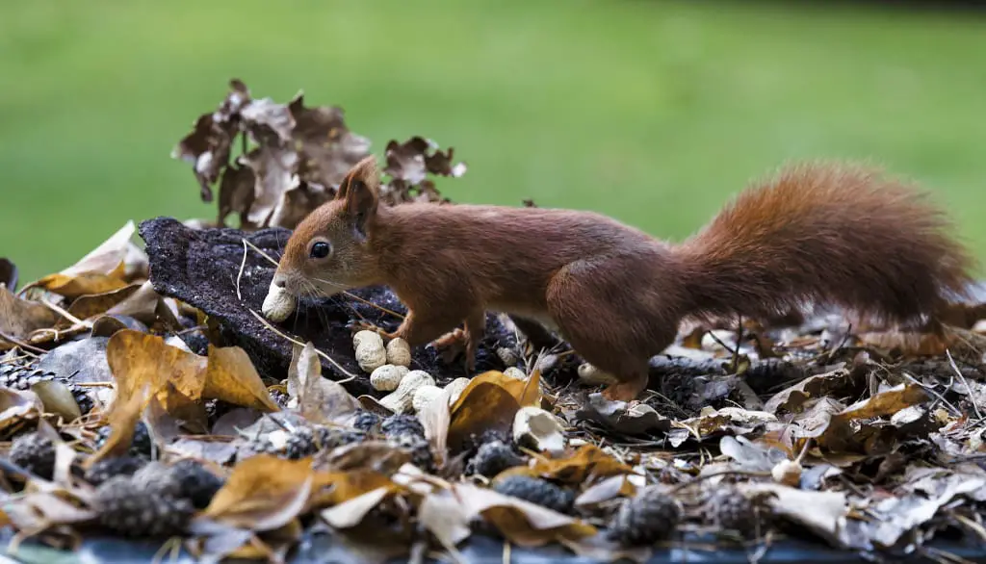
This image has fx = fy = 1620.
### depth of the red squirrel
~84.4 cm

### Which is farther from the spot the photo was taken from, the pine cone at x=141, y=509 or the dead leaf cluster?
The dead leaf cluster

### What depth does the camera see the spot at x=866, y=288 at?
~86.0 cm

